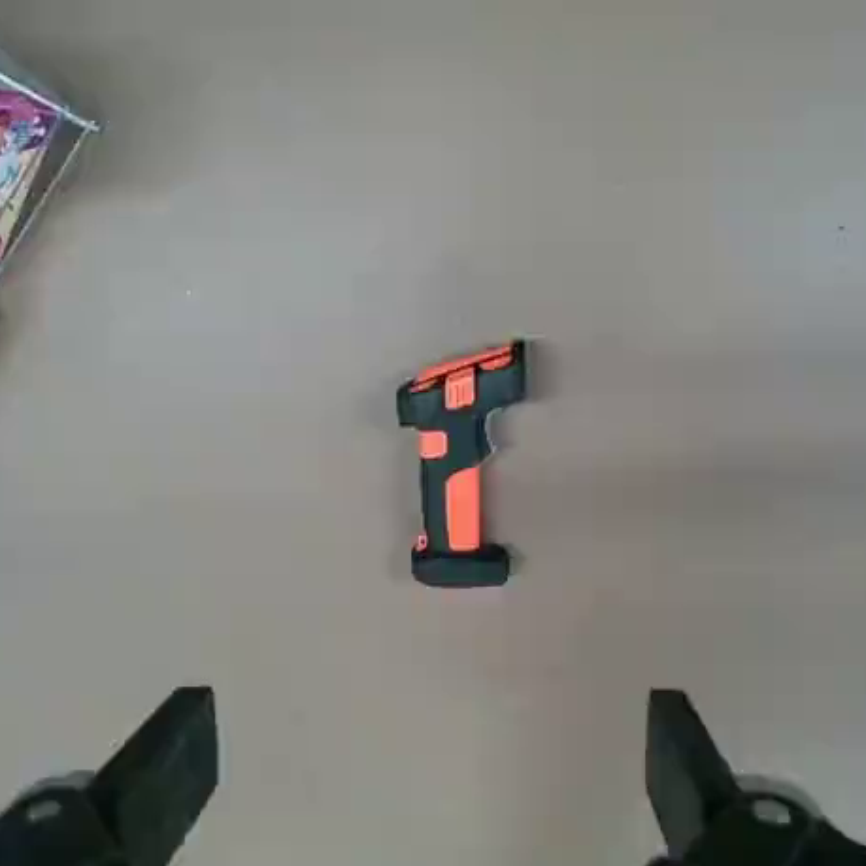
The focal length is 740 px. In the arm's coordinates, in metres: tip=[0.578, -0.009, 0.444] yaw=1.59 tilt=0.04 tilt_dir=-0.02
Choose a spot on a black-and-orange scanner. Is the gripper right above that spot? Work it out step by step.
Black-and-orange scanner: pixel (463, 461)
Spot straight below the gripper: (473, 442)
Gap right in the image ≈ -0.008 m
Gap up in the image ≈ -0.015 m
Image right, in the arm's axes = (cos(yaw), sin(yaw)) = (cos(1.59), sin(1.59)) = (-0.019, 1.000)
Image up, in the arm's axes = (-sin(yaw), cos(yaw)) = (-1.000, -0.019)
Move = gap right * image right + gap up * image up = -0.008 * (-0.019, 1.000) + (-0.015) * (-1.000, -0.019) = (0.015, -0.008) m
Target = tip + move = (0.578, -0.009) + (0.015, -0.008) = (0.593, -0.017) m
Distance to move = sqrt(0.015^2 + (-0.008)^2) = 0.017 m
Lined up (within 0.02 m)? 0.017 < 0.02, so yes
